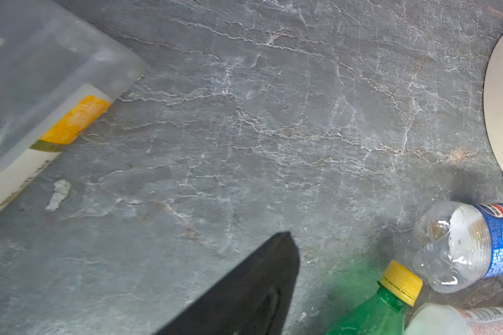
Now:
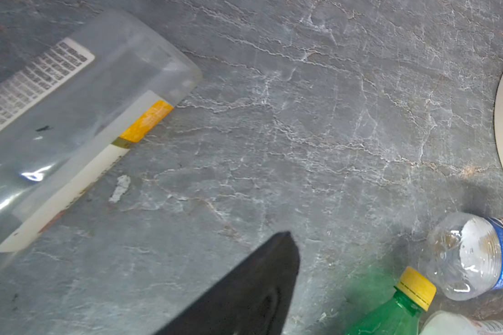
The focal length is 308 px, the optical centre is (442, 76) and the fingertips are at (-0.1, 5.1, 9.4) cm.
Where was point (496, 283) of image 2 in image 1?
[486, 272]
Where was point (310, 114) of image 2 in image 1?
[280, 103]
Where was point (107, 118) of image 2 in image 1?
[21, 119]
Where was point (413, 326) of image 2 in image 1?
[398, 322]
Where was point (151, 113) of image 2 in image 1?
[80, 110]
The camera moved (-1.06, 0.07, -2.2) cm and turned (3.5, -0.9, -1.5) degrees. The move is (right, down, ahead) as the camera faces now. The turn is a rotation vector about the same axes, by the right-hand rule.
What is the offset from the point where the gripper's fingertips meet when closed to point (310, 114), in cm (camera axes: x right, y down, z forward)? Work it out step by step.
In image 1: (280, 103)
Lens distortion: small
Without the rotation = (280, 103) rotated by (-3.5, 0.9, 1.5) degrees = (284, 118)
Shift in x = 284 − 310 = -26 px
Pixels from centre = 284 − 442 = -158 px
Depth = (focal length × move right − pixels from centre × move ahead) / shift = (308 × (-1.06) − (-158) × (-2.2)) / (-26) = (-326.48 − 347.6) / (-26) = -674.08 / (-26) = 25.9 cm
Right of the camera ≈ -11.1 cm
Down from the camera ≈ 3.0 cm
From the fingertips = (right, down, depth) − fingertips = (-11.1, 3.0, 25.9) − (-0.1, 5.1, 9.4) = (-11.0, -2.1, 16.5) cm
Is that point where the fingertips would close? no
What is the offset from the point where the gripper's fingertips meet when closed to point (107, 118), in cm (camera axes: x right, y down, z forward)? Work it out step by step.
In image 1: (21, 119)
Lens distortion: small
Without the rotation = (21, 119) rotated by (-3.5, 0.9, 1.5) degrees = (30, 126)
Shift in x = 30 − 107 = -77 px
Pixels from centre = 30 − 442 = -412 px
Depth = (focal length × move right − pixels from centre × move ahead) / shift = (308 × (-1.06) − (-412) × (-2.2)) / (-77) = (-326.48 − 906.4) / (-77) = -1232.88 / (-77) = 16.0 cm
Right of the camera = (x − centre x) × depth / focal length = (107 − 442) × 16.0 / 308 = -17.4 cm
Down from the camera = (y − centre y) × depth / focal length = (118 − 76) × 16.0 / 308 = 2.2 cm
From the fingertips = (right, down, depth) − fingertips = (-17.4, 2.2, 16.0) − (-0.1, 5.1, 9.4) = (-17.3, -2.9, 6.6) cm
Is that point where the fingertips would close? no
